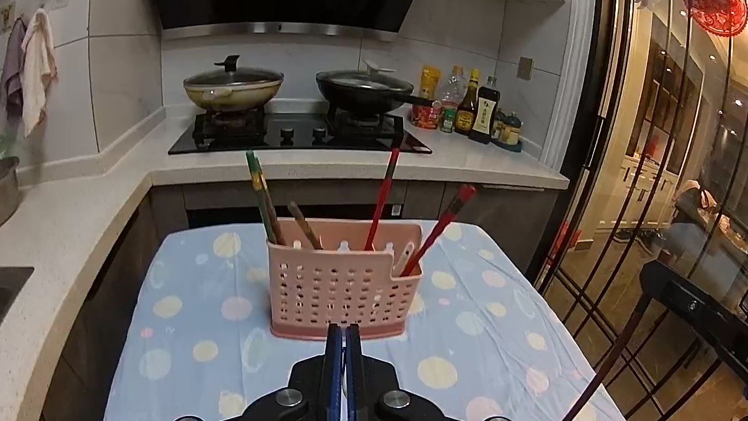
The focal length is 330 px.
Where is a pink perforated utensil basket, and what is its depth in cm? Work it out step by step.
Pixel: (323, 286)
Edge pixels: (269, 278), (419, 278)
Apparent size = 419 - 269 = 150 px
Actual size ~ 17.7 cm
Distance from the camera = focal length * actual size / apparent size = 330 * 17.7 / 150 = 38.9 cm
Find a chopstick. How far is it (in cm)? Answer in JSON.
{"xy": [451, 209], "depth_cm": 38.3}
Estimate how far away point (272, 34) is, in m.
1.05
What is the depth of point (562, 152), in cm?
98.7
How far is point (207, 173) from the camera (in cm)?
73.1
